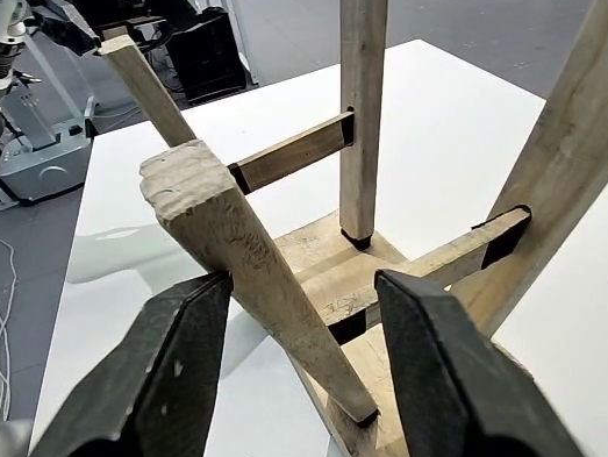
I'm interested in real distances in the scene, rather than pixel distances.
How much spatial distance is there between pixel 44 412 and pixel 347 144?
0.353 metres

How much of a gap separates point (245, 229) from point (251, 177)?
0.142 m

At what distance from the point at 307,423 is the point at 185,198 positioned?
9.12 inches

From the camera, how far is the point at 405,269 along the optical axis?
145 millimetres

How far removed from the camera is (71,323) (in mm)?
380

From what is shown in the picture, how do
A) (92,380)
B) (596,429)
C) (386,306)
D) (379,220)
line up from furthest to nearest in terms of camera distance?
(379,220) → (596,429) → (386,306) → (92,380)

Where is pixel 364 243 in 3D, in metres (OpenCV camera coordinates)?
(0.060, 0.015, 0.349)

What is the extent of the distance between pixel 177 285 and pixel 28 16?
0.362 metres

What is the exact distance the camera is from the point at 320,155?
0.828 feet

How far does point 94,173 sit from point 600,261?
0.703m

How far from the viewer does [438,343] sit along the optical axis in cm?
6.0

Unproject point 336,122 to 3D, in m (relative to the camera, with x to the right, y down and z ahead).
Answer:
(0.022, -0.072, 0.248)

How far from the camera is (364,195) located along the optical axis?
0.304 meters

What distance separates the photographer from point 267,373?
0.957 feet

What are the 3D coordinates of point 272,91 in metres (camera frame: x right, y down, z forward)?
(-0.063, -0.273, 0.735)

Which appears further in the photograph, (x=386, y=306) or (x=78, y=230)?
(x=78, y=230)

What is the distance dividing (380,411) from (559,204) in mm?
175

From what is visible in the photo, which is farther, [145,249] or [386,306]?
[145,249]

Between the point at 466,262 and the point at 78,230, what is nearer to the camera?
the point at 466,262

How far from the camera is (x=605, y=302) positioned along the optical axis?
0.288 m

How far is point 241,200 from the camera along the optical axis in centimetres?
8.8

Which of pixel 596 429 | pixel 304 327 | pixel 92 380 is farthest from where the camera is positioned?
pixel 596 429

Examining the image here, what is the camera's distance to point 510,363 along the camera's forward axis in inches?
2.28
